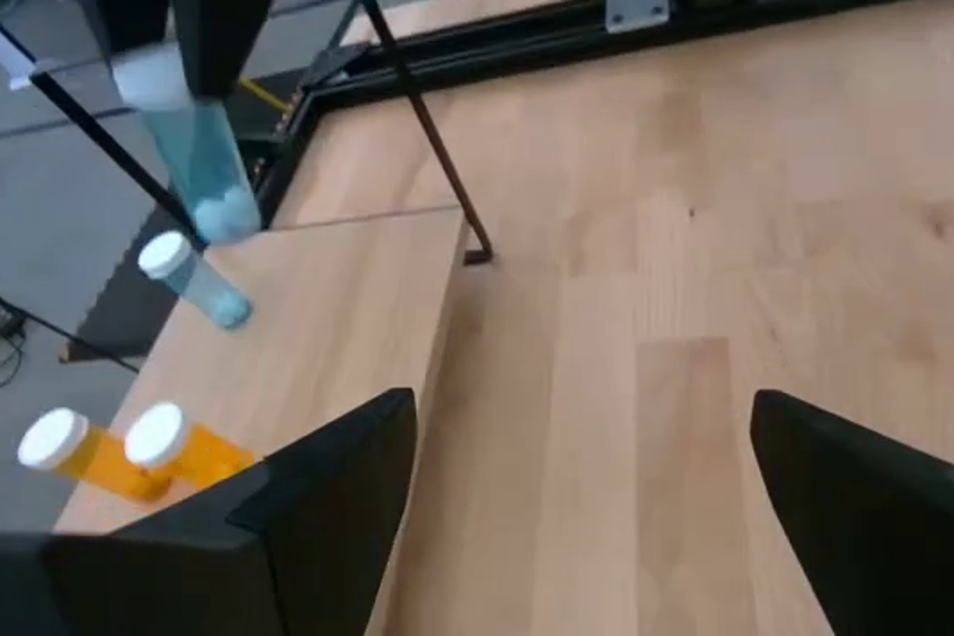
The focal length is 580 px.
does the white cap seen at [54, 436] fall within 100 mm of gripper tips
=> no
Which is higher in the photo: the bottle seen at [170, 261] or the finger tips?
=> the bottle seen at [170, 261]
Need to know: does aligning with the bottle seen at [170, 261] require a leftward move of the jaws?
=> yes
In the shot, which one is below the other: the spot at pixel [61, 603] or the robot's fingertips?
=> the spot at pixel [61, 603]
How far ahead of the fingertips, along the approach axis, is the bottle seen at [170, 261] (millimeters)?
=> 197 mm
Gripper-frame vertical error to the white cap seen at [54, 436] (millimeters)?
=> down by 76 mm
